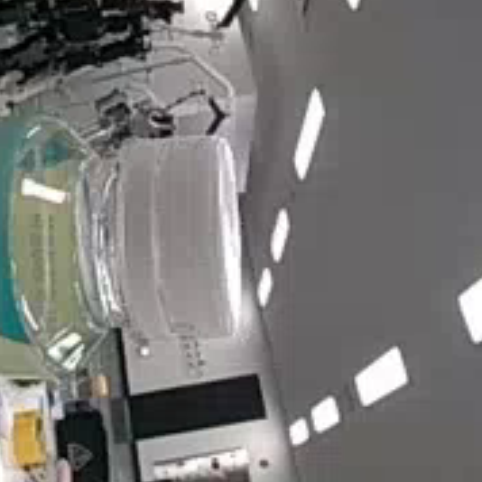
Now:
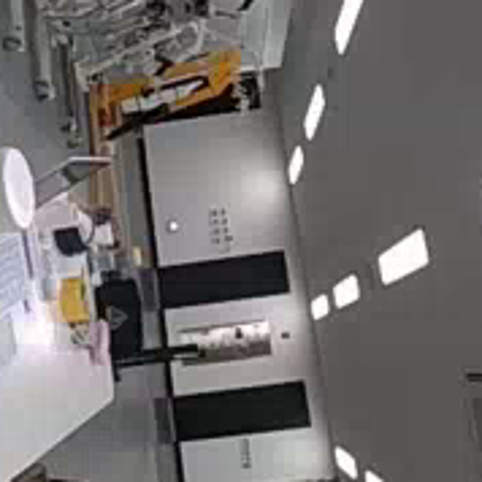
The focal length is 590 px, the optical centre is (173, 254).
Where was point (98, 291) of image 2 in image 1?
[60, 425]
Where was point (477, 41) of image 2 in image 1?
[433, 162]
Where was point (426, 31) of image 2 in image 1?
[382, 154]
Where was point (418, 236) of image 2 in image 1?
[394, 354]
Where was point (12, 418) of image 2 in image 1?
out of view
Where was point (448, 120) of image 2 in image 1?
[412, 237]
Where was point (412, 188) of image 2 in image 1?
[384, 305]
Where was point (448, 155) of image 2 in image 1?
[416, 271]
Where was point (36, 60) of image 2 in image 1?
hidden
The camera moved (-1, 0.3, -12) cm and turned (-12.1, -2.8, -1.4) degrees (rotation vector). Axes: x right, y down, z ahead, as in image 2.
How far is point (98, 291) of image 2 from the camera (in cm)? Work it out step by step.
In image 1: (60, 425)
Lens distortion: small
Without the rotation = (60, 425) rotated by (12.1, 2.8, 1.4) degrees = (91, 293)
Shift in x = 91 - 98 = -7 px, too small to triangulate
Depth by eye ≈ 184.2 cm
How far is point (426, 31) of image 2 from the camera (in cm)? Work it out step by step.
In image 1: (382, 154)
Lens distortion: small
Without the rotation = (382, 154) rotated by (12.1, 2.8, 1.4) degrees = (433, 22)
Shift in y = 22 - 31 = -9 px, too small to triangulate
Depth by eye ≈ 385.6 cm
